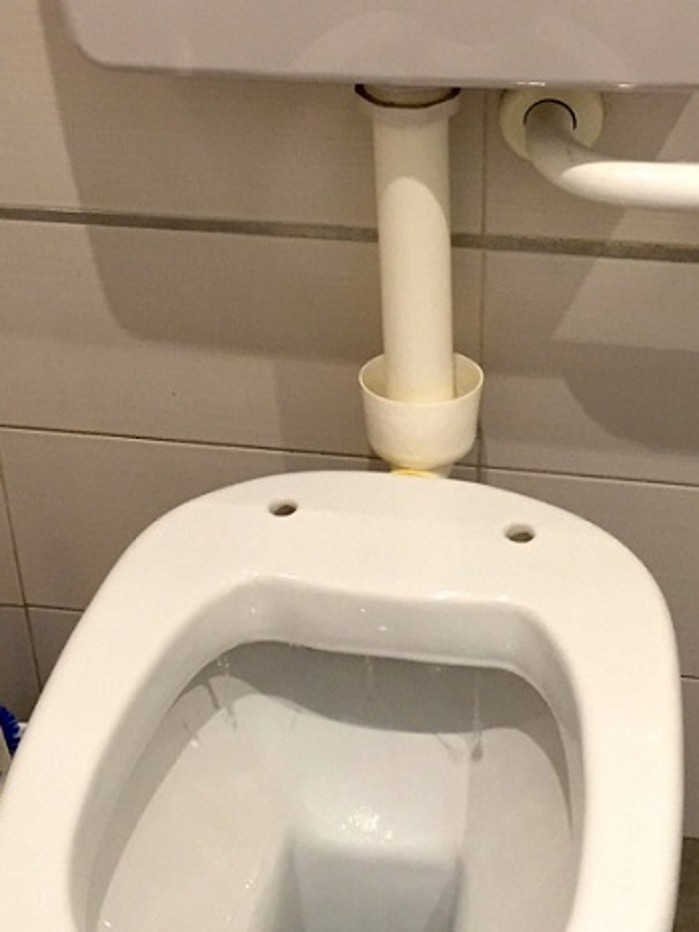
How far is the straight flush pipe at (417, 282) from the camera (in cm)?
102.3
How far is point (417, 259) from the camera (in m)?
0.981
